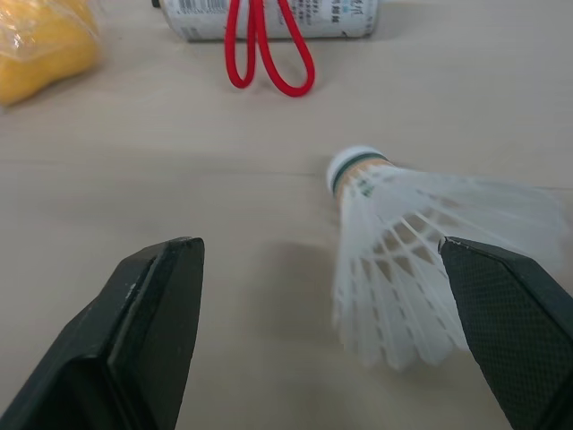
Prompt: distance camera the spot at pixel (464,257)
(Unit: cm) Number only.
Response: 8.8

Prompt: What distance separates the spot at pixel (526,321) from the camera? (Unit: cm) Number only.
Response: 6.5

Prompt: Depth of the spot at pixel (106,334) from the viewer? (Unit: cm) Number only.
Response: 5.5

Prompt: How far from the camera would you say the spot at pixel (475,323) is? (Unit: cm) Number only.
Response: 8.2

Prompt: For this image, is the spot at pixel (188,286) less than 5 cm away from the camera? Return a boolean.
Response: false

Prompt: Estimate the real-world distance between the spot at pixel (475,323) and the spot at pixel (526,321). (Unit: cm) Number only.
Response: 1.8

